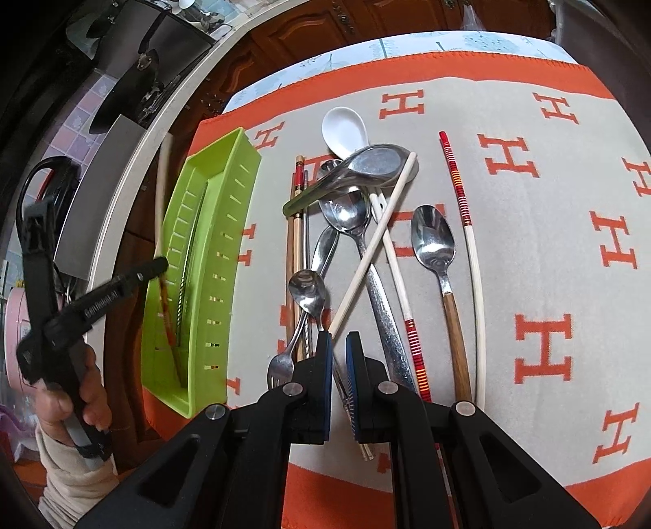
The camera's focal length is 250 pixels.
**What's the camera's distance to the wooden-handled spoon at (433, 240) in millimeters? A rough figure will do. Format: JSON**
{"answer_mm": 154}

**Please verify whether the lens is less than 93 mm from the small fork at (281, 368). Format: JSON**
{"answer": false}

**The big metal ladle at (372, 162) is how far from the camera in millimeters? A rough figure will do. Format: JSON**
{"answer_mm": 173}

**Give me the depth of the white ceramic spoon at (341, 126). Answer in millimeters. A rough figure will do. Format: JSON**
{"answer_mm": 202}

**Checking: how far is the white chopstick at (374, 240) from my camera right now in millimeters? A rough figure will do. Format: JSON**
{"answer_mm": 170}

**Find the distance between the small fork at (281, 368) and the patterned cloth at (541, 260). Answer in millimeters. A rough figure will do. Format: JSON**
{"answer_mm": 198}

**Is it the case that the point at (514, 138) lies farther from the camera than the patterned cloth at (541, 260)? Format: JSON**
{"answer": true}

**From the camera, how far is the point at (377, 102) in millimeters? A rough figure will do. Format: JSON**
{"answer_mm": 218}

